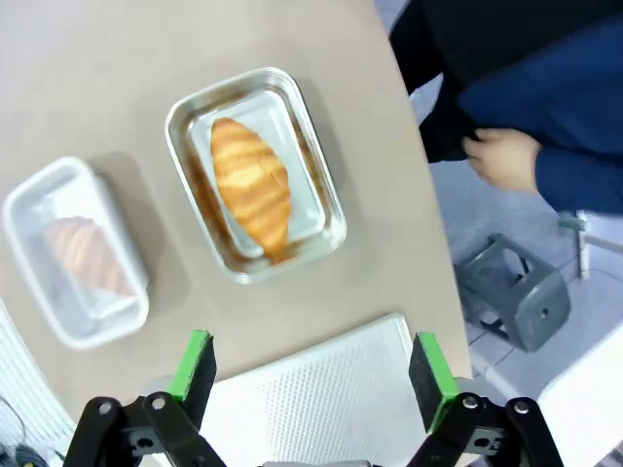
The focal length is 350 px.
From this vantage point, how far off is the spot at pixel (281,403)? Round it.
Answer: about 17 in
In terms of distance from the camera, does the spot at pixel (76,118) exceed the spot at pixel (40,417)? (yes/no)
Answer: no
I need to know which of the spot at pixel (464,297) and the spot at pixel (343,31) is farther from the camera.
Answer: the spot at pixel (464,297)
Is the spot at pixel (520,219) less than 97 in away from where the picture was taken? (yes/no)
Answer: yes
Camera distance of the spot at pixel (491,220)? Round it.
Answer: about 56 in
